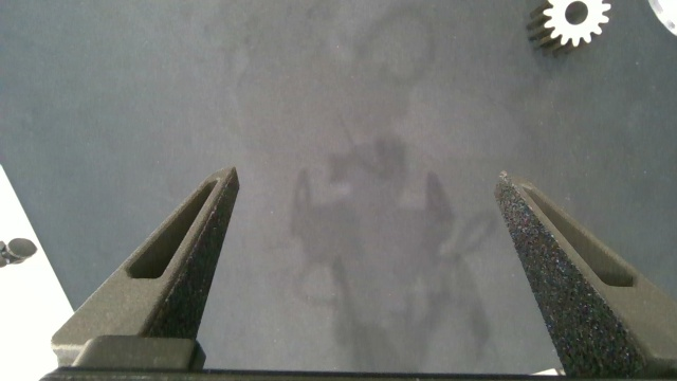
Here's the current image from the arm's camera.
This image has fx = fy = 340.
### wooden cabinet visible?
no

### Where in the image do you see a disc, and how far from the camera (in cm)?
column 572, row 21, 24 cm

